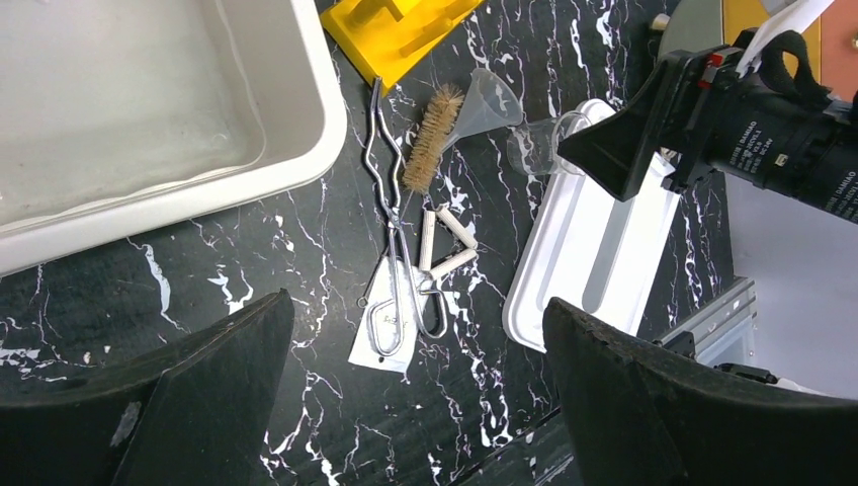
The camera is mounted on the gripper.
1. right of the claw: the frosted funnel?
Yes
